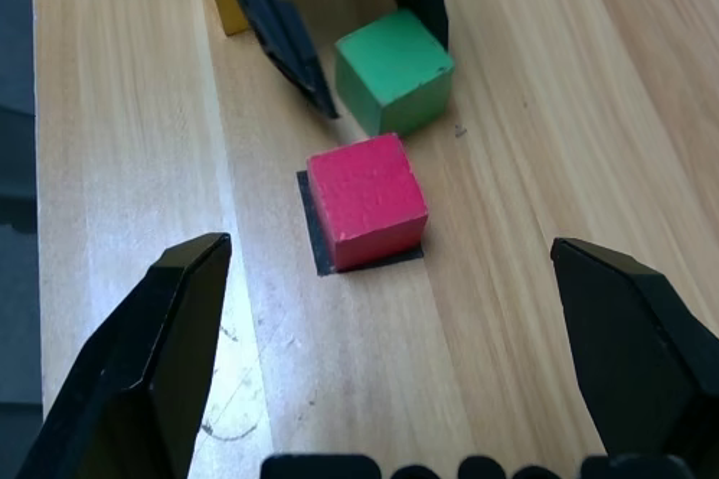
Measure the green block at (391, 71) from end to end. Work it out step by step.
Actual size ≈ 5.4 cm
Edge pixels: (367, 26), (421, 125)
Apparent size = sqrt((421 - 367)^2 + (125 - 26)^2) = 113 px
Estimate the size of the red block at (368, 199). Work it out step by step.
Actual size ≈ 5.2 cm
Edge pixels: (351, 145), (386, 255)
Apparent size = sqrt((386 - 351)^2 + (255 - 145)^2) = 115 px
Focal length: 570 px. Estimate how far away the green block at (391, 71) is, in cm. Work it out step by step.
Distance from the camera = focal length * actual size / apparent size = 570 * 5.4 / 113 = 27.2 cm
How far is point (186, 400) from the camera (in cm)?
9.6
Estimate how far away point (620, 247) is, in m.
0.27
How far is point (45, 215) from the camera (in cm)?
27.0
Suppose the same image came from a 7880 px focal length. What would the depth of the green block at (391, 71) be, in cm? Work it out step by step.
Distance from the camera = focal length * actual size / apparent size = 7880 * 5.4 / 113 = 376.6 cm
